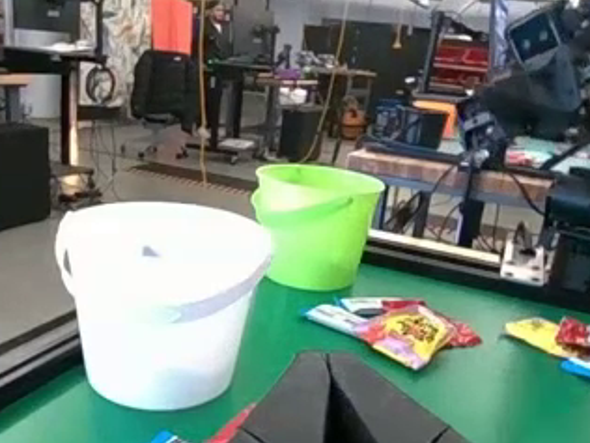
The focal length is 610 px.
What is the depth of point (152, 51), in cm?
482.9
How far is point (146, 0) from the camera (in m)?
4.916
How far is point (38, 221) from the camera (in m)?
3.768
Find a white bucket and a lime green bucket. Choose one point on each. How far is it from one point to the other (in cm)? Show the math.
White bucket: pixel (140, 314), depth ~ 38.2 cm
Lime green bucket: pixel (314, 202), depth ~ 63.4 cm
Offset across the image ~ 16.1 cm
Depth offset = 63.4 - 38.2 = 25.2 cm
Straight-line distance = sqrt(offset across the image**2 + depth offset**2) = sqrt(16.1**2 + 25.2**2) = 29.9 cm
